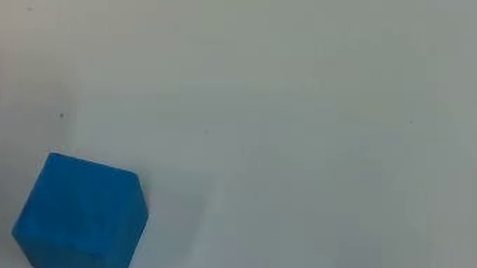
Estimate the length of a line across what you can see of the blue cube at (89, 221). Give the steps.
Real span ≈ 6.5 cm
Edges: (25, 205), (140, 235)
Span in the image = √((140 − 25)² + (235 − 205)²) = 119 px
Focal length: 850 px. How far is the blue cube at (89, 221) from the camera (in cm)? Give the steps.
Depth = focal length × real span / span in the image = 850 × 6.5 / 119 = 46.4 cm
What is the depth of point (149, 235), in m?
0.481
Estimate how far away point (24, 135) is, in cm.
51.1
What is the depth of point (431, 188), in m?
0.500
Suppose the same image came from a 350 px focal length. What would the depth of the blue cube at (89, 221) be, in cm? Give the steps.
Depth = focal length × real span / span in the image = 350 × 6.5 / 119 = 19.1 cm
